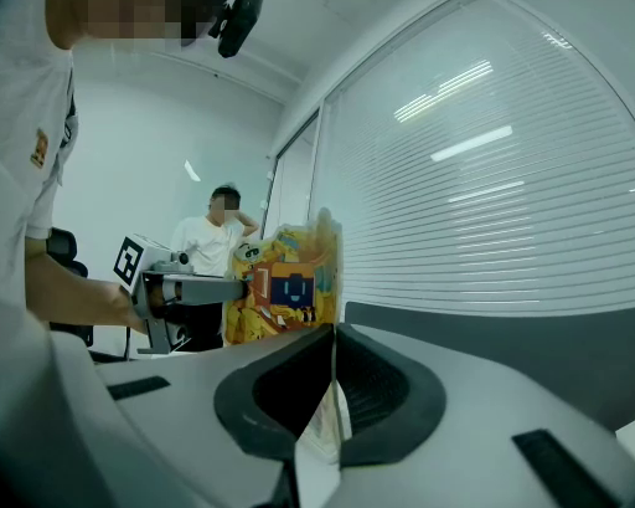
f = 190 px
The picture puts point x=277, y=206 at a depth of 1745 mm.
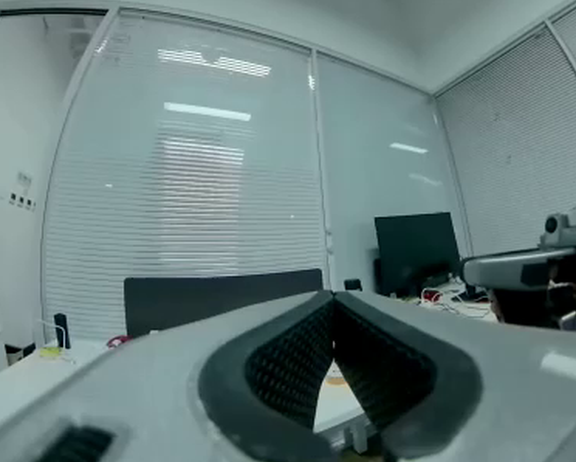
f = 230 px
The picture puts point x=211, y=75 at a depth of 1042 mm.
